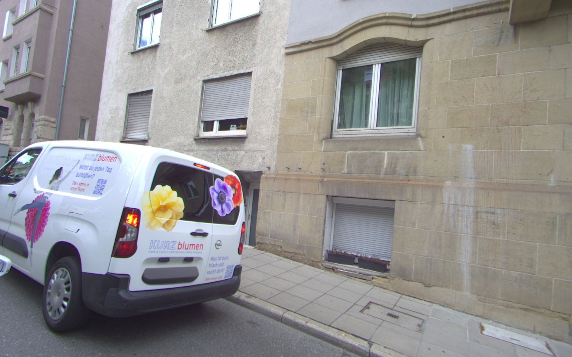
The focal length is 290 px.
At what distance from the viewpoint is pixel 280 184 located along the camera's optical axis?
22.6ft

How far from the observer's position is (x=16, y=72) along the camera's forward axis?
15428mm

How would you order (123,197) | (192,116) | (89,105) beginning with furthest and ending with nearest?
1. (89,105)
2. (192,116)
3. (123,197)

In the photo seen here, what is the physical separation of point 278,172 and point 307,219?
136 cm

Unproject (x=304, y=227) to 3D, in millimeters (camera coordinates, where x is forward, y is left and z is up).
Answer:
(6475, -389, -873)

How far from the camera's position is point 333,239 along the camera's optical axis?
21.5 feet

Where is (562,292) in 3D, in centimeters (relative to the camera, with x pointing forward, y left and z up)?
(427, -400, -148)

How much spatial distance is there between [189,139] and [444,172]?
22.5ft

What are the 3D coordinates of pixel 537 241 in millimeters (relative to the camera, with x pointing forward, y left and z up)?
(4449, -3786, -804)

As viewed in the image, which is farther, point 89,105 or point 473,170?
point 89,105

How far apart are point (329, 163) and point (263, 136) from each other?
1.95m

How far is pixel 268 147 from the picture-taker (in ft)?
23.8

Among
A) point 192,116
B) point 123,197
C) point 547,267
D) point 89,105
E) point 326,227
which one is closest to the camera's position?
point 123,197

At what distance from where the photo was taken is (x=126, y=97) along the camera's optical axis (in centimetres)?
1071

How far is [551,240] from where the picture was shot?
4.37 m

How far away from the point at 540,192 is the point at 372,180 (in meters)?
2.57

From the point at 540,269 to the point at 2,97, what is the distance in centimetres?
2558

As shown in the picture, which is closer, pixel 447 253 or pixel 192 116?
pixel 447 253

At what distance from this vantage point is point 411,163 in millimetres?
5538

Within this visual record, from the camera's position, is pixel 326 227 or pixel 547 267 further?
pixel 326 227

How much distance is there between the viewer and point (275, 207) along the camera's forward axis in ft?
22.6

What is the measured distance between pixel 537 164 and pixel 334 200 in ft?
11.5

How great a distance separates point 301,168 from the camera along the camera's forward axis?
21.9 ft
